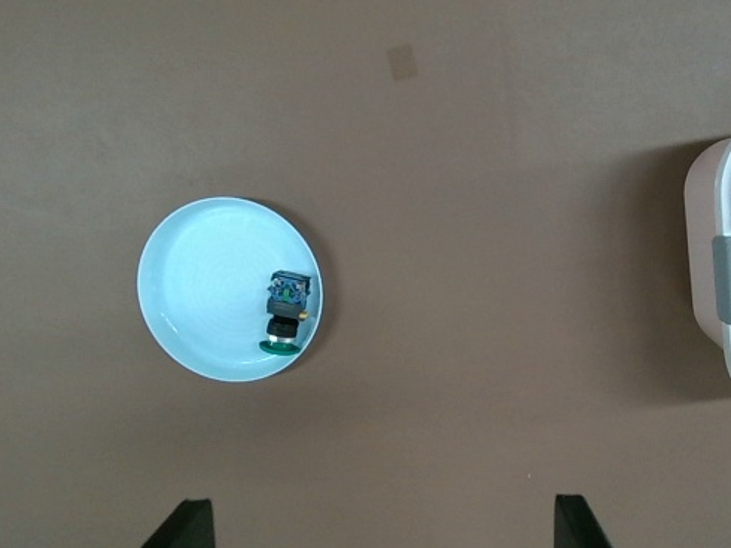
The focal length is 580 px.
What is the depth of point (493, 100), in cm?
53.6
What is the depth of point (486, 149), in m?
0.54
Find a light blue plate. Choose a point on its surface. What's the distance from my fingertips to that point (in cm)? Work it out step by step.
Where the fingertips would meet: at (388, 507), depth ~ 16.4 cm
Light blue plate: at (209, 261), depth ~ 57.5 cm
Forward = object depth - fingertip depth = 57.5 - 16.4 = 41.1 cm
Right of the fingertips ~ -20.5 cm
Down from the fingertips ~ -9.0 cm
Distance = sqrt(forward**2 + right**2 + down**2) = sqrt(41.1**2 + (-20.5)**2 + (-9.0)**2) = 46.8 cm
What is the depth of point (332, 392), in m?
0.60
